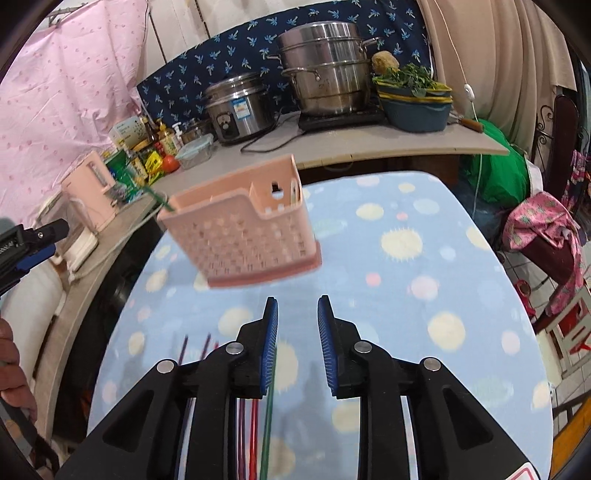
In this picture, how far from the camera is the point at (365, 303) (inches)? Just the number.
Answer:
10.1
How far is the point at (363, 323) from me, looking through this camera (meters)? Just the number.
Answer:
0.241
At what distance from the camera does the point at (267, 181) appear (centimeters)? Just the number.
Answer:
28.7
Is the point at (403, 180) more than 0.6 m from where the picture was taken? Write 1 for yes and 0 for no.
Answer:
0
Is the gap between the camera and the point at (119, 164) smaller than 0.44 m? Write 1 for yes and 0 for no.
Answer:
0
